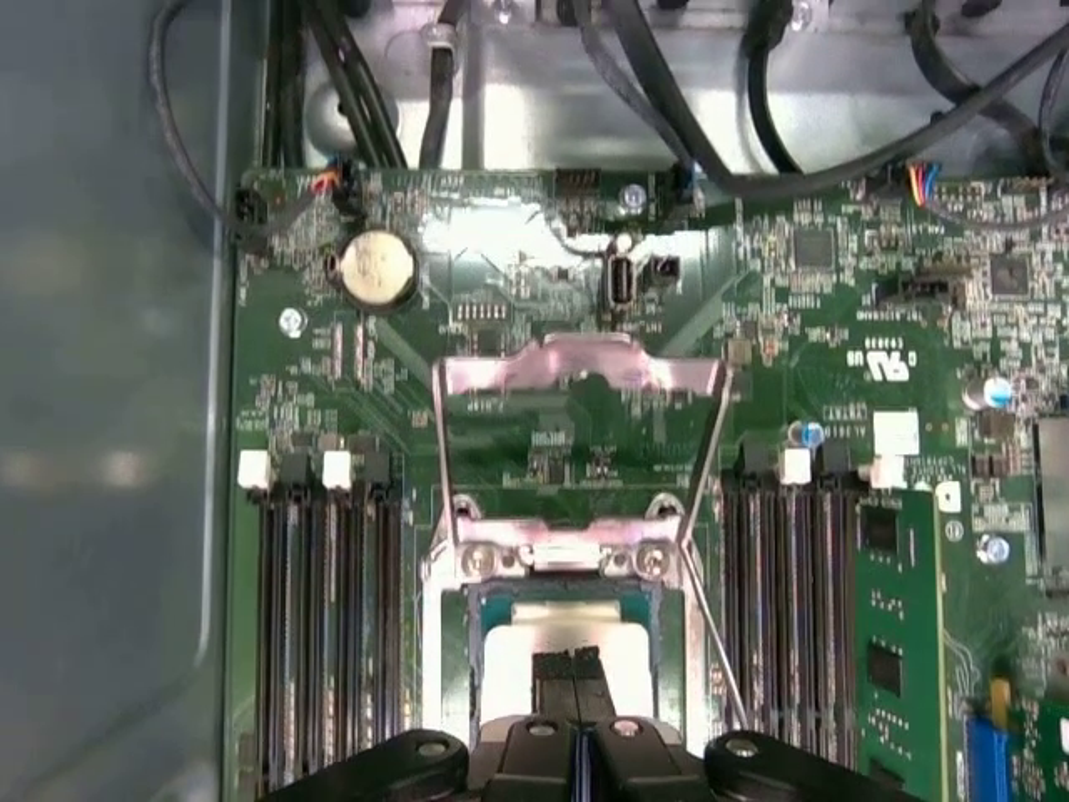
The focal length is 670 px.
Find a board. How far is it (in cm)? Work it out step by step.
Location: (881, 572)
Edge pixels: (240, 484), (1057, 486)
Span in the image = √((1057 - 240)² + (486 - 484)²) = 817 px
True span ≈ 21.9 cm
Distance from the camera = focal length × true span / span in the image = 670 × 21.9 / 817 = 18.0 cm
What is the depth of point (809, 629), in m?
0.177
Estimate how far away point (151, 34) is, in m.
0.143
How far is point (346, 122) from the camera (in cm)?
20.2
